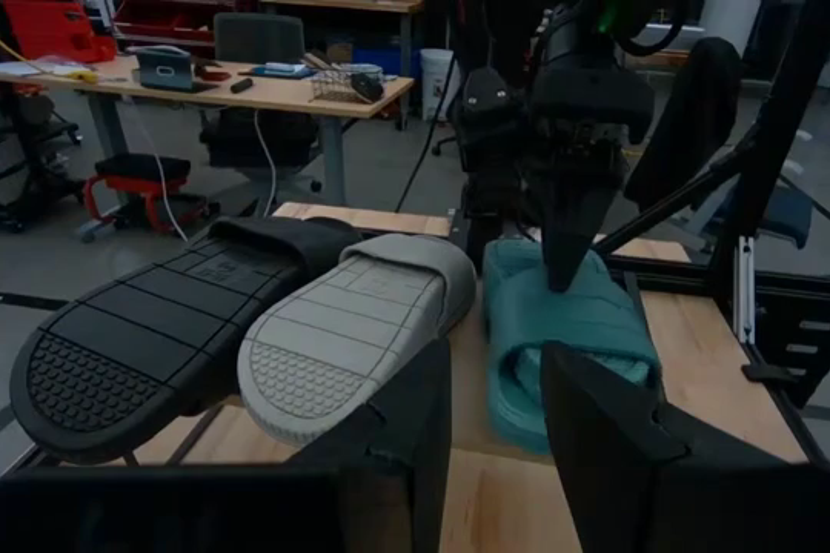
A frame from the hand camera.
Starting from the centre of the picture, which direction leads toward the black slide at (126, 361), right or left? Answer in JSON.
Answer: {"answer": "left"}
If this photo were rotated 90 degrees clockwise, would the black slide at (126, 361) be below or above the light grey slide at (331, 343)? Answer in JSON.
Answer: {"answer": "above"}
